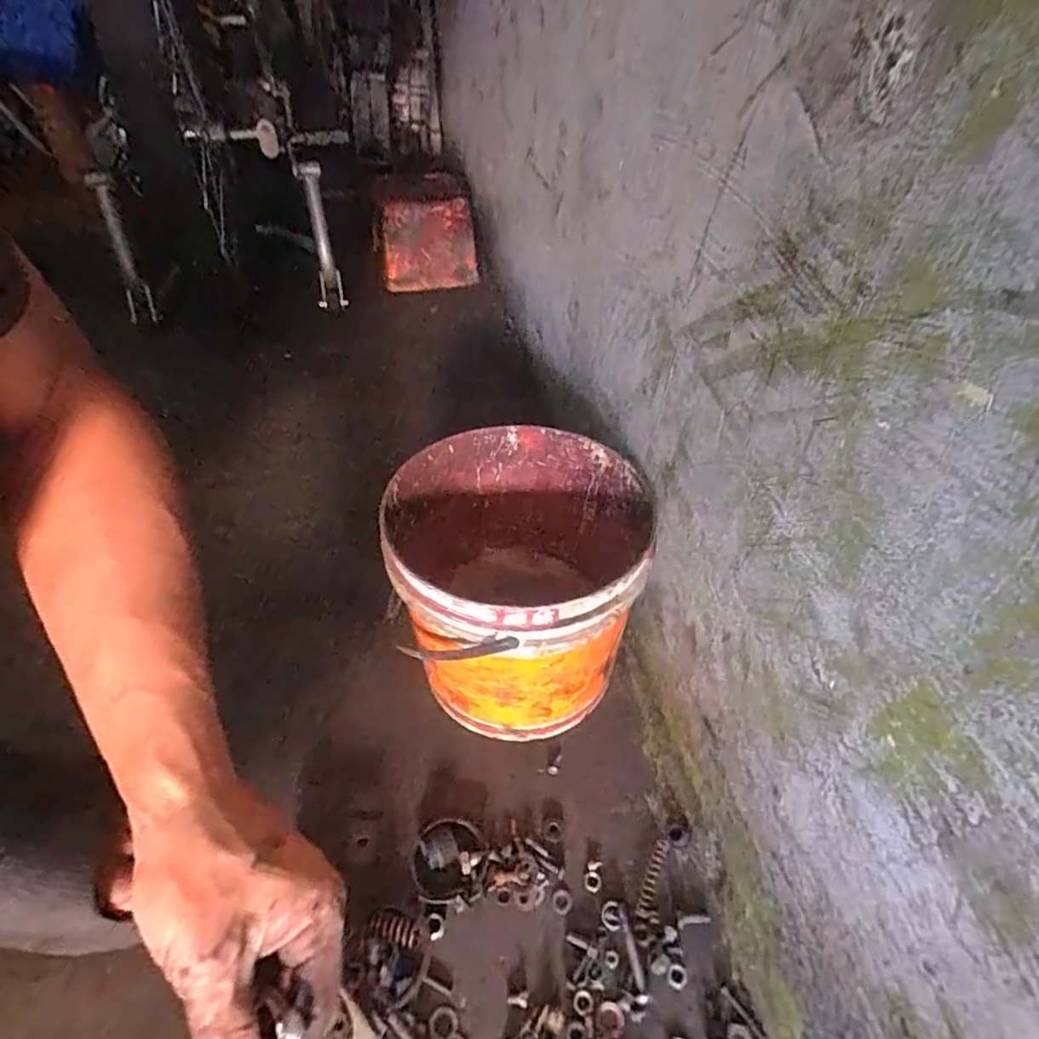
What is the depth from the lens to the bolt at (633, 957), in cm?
38.2
